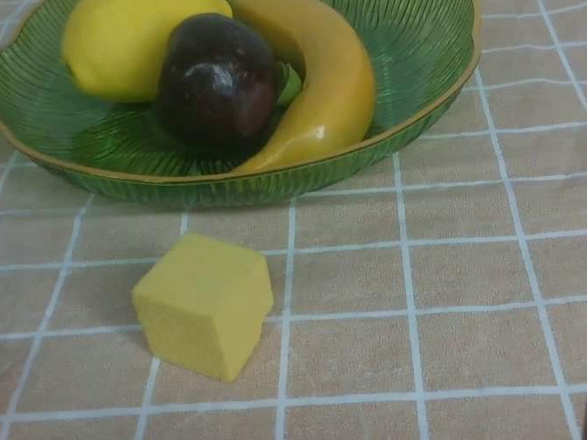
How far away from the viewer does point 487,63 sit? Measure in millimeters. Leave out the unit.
429
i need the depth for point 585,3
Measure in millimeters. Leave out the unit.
466
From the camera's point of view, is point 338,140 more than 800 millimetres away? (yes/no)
no
